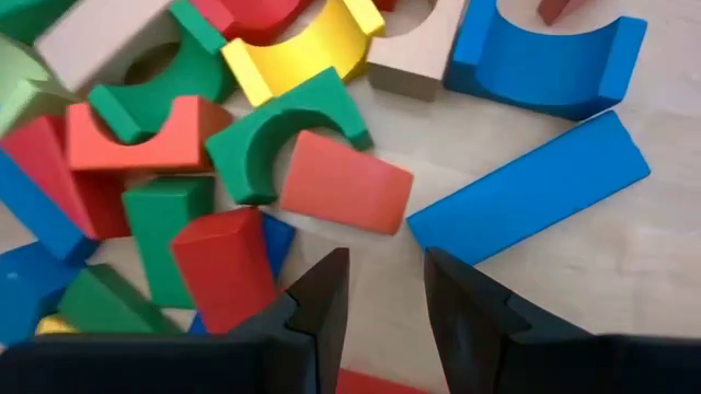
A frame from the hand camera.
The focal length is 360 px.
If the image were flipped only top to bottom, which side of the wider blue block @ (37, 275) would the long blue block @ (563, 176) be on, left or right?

right

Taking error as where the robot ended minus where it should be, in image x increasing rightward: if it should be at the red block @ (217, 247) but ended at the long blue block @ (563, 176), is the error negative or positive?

positive

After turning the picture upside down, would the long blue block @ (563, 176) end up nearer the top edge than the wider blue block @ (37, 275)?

no

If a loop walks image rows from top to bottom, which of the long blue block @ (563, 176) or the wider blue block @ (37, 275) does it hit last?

the wider blue block

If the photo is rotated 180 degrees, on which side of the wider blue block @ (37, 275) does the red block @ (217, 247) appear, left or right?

left

